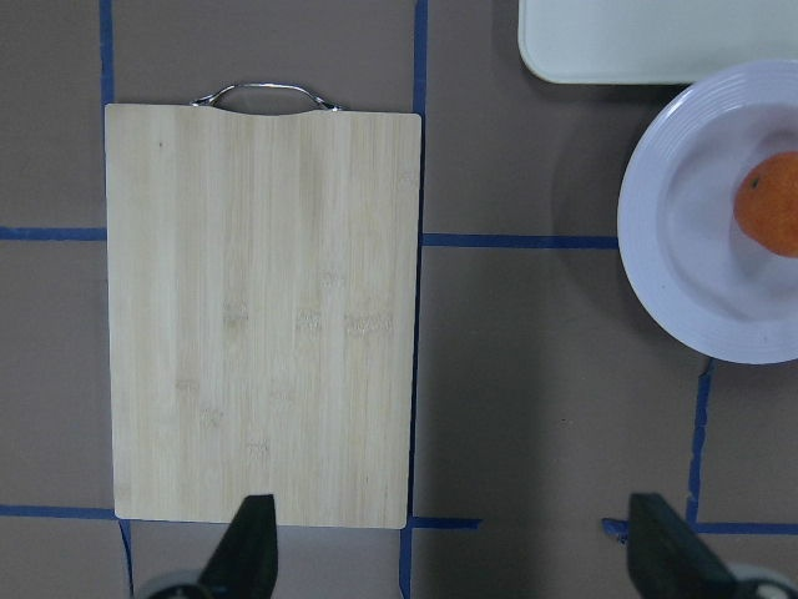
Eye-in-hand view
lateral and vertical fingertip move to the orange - Right 245 millimetres / up 103 millimetres
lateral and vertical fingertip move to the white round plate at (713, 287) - Right 232 millimetres / up 37 millimetres
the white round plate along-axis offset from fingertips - 296 millimetres
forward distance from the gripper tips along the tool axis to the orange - 257 millimetres
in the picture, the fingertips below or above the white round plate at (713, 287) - Below
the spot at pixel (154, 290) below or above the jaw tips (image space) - Above
